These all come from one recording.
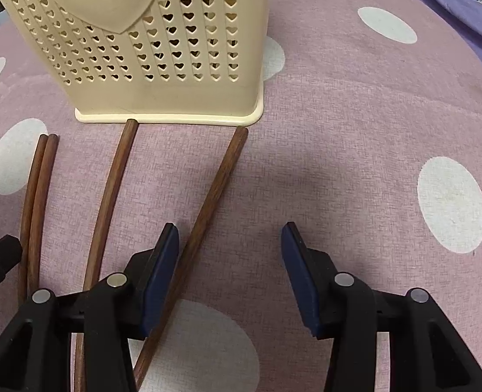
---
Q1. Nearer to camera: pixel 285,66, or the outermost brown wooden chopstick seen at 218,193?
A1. the outermost brown wooden chopstick seen at 218,193

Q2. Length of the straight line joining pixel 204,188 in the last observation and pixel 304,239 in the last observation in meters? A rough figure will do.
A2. 0.06 metres

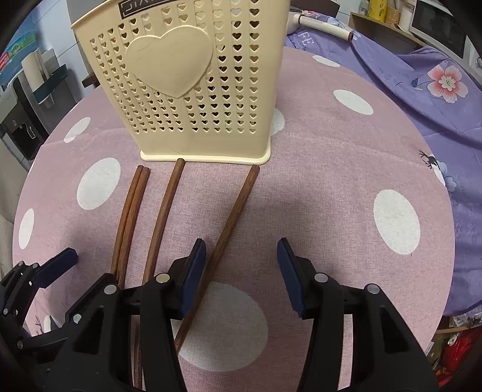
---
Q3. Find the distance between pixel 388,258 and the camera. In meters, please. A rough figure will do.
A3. 0.11 metres

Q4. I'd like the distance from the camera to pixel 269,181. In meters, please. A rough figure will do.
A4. 0.15 metres

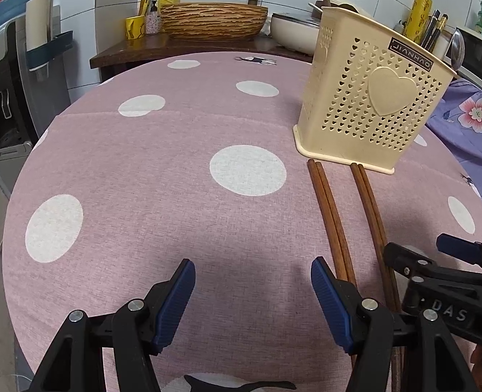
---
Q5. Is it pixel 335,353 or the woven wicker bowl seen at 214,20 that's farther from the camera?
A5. the woven wicker bowl seen at 214,20

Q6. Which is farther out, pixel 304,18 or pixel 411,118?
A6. pixel 304,18

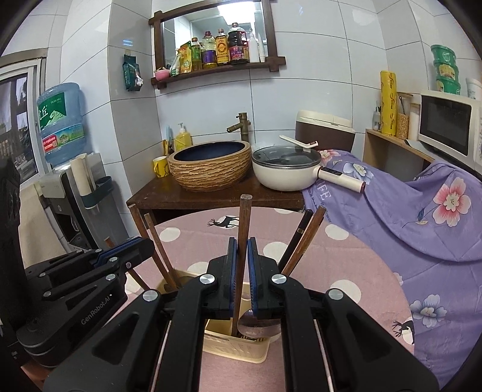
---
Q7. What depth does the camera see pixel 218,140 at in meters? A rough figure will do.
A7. 1.06 metres

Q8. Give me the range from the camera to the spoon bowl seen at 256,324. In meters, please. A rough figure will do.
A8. 0.12 metres

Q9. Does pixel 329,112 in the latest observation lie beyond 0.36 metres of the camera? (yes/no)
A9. yes

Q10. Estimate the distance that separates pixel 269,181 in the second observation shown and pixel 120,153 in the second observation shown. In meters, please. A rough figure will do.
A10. 0.17 metres

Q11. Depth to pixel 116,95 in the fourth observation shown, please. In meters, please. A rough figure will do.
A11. 0.63 metres

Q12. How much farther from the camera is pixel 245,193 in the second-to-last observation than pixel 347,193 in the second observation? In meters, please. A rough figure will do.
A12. 0.04 metres

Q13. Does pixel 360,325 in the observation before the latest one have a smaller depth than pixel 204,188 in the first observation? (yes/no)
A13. yes

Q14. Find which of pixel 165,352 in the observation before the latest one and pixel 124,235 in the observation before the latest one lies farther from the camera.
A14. pixel 124,235 in the observation before the latest one

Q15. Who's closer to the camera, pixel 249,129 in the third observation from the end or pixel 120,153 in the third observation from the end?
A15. pixel 249,129 in the third observation from the end

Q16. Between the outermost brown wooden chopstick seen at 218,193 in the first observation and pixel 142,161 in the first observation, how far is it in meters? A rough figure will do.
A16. 0.05 metres

